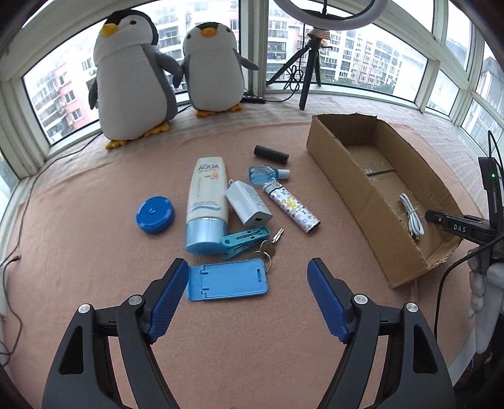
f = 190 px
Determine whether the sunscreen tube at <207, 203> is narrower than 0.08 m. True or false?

True.

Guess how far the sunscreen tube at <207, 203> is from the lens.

19.9 cm.

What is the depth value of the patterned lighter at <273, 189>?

23.4 cm.

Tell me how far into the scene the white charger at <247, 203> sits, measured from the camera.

19.3 cm.

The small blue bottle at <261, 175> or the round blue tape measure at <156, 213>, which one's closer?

The round blue tape measure.

